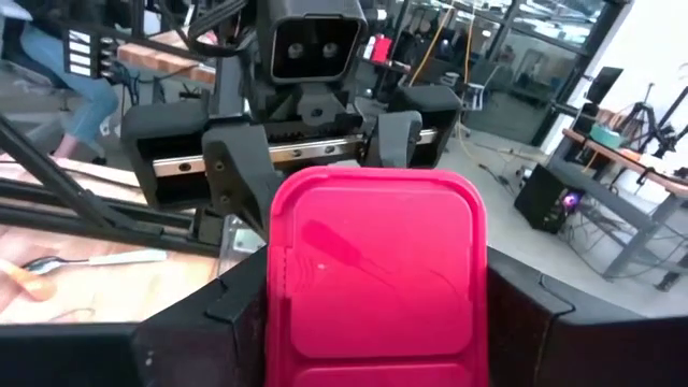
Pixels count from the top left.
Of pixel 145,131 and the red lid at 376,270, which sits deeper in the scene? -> pixel 145,131
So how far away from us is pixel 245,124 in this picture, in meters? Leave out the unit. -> 0.176
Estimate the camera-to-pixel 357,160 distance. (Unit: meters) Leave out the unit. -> 0.223
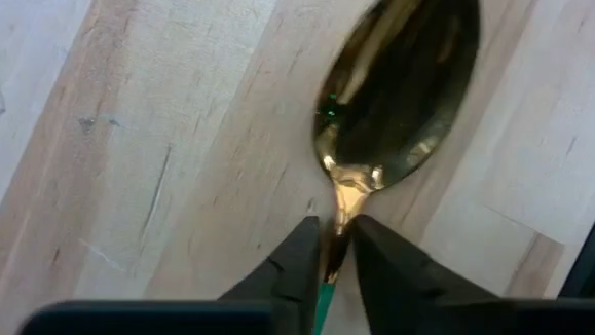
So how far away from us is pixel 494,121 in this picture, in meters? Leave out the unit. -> 0.107
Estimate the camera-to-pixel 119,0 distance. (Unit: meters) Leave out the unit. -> 0.089
